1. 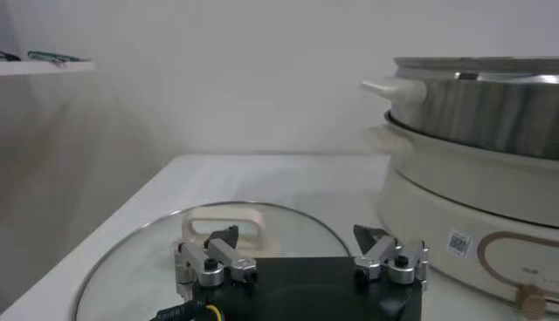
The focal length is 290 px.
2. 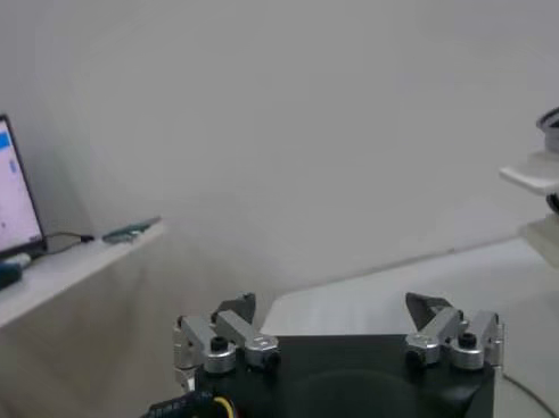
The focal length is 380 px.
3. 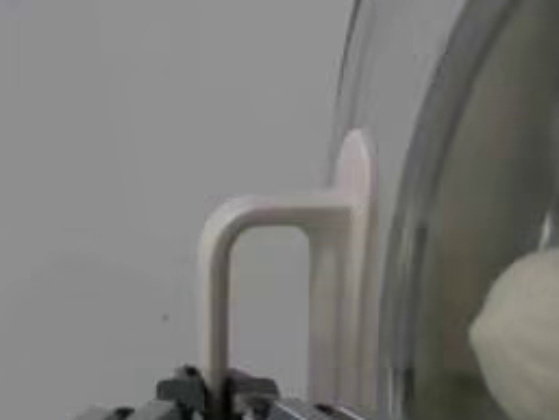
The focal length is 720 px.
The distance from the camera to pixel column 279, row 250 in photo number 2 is 69.6 centimeters.
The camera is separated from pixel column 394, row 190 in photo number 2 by 62.0 centimeters.
